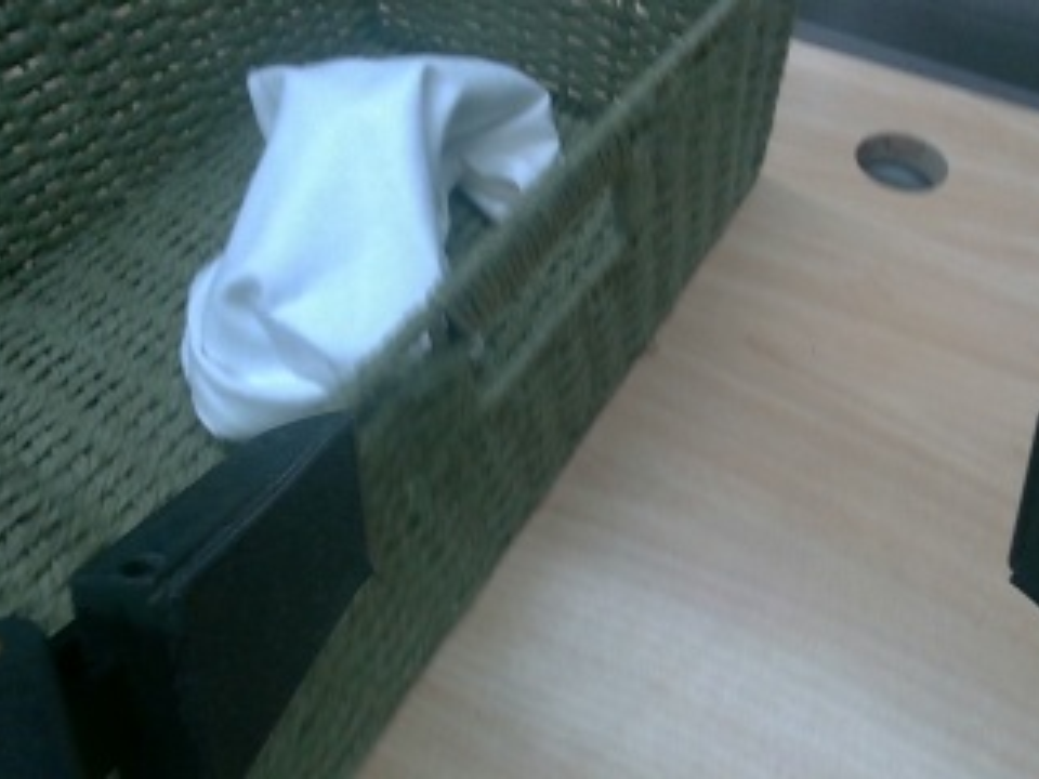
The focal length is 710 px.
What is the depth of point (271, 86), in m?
0.293
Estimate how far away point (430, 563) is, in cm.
20.0
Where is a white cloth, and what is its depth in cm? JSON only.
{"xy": [352, 228], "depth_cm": 24.9}
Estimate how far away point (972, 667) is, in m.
0.233
